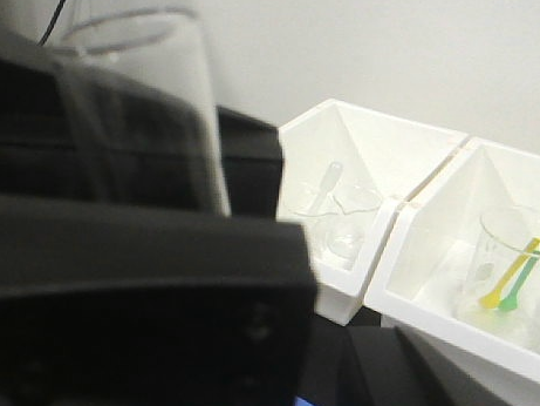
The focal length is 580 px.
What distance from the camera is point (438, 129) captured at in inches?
25.58

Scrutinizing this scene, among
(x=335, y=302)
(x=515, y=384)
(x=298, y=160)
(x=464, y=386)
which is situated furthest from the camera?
(x=298, y=160)

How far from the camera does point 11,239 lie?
0.060 m

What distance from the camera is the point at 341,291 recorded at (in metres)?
0.453

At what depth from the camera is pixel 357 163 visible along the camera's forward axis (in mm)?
657

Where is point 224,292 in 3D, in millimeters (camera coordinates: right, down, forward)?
(-5, 10, 62)

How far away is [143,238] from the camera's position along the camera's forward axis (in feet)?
0.211

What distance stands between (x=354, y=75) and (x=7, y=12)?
67.2cm

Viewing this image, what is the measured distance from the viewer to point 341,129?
2.150 feet

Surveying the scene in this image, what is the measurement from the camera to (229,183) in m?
0.103

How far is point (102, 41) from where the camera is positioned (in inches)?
3.25

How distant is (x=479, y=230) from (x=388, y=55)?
0.723 ft

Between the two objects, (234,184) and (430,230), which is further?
(430,230)

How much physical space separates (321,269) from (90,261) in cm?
41.9

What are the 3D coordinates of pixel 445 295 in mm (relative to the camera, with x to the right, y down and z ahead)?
(164, 86, 551)

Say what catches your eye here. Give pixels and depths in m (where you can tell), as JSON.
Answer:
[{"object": "beaker", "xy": [528, 258]}, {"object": "tube", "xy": [154, 80], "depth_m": 0.082}]

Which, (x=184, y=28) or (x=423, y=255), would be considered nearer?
(x=184, y=28)

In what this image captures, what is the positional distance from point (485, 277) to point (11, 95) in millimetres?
436
